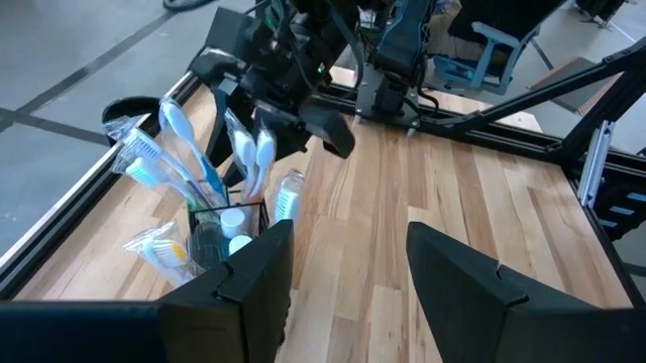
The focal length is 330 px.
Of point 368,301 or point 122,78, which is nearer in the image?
point 368,301

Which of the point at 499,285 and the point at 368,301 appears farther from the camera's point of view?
the point at 368,301

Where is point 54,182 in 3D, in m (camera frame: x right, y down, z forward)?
(-1.160, -0.011, 1.384)

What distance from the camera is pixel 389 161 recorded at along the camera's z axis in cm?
56.7

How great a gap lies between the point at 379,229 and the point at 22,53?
259.8 cm

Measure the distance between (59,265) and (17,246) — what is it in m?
0.05

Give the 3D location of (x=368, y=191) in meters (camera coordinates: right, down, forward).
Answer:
(0.068, 0.010, 0.510)

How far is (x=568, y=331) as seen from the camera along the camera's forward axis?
45mm

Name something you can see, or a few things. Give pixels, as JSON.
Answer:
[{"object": "black wire-mesh basket", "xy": [226, 236]}]

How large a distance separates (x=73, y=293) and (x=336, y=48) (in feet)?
1.20

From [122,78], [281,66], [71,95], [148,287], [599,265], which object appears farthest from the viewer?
[122,78]

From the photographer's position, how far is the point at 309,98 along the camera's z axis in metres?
0.31

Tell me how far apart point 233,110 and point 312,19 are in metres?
0.11

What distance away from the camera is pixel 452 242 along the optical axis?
8.7 centimetres

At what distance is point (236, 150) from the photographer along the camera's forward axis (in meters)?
0.29

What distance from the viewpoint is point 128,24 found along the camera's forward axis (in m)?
2.44

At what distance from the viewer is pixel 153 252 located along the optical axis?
18.3cm

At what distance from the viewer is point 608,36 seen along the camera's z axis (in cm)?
375.9
